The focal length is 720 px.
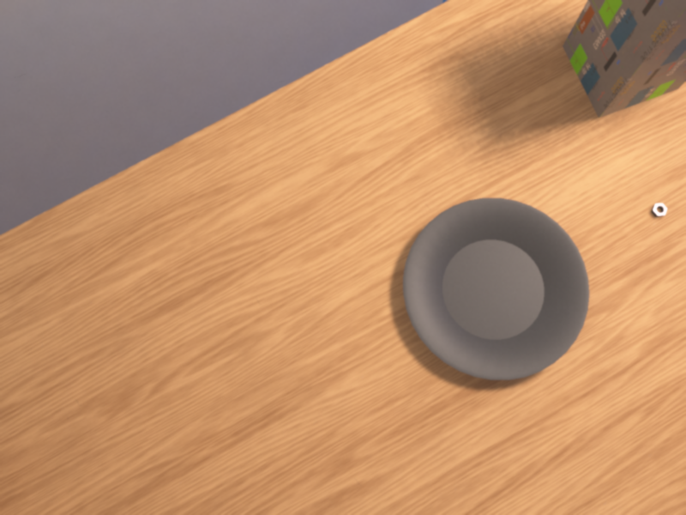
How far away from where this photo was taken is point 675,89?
0.591 m

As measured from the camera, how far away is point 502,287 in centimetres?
55.1

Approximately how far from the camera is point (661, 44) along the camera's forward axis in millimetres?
479

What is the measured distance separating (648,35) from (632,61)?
31 mm

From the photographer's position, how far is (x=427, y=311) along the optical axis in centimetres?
54.0

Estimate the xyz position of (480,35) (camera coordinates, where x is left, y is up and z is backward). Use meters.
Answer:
(-0.117, 0.188, -0.607)

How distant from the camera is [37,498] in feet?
1.712

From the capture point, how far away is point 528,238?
21.85 inches

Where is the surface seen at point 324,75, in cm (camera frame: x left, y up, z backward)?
(1.5, 15.2, -60.0)

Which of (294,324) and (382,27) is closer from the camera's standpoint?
(294,324)

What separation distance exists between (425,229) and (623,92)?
0.183 meters

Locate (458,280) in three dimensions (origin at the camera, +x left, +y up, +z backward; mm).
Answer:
(-89, -18, -553)

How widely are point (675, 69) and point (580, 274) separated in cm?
17.0

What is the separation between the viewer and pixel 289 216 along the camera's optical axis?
0.571m

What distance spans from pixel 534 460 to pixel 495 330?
9.8cm

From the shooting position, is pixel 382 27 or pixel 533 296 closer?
pixel 533 296

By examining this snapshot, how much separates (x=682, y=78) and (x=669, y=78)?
0.020m

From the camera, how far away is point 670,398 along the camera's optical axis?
1.752ft

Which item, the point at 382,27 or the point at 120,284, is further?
the point at 382,27

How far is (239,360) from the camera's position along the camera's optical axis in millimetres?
544

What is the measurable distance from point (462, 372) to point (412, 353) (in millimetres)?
41
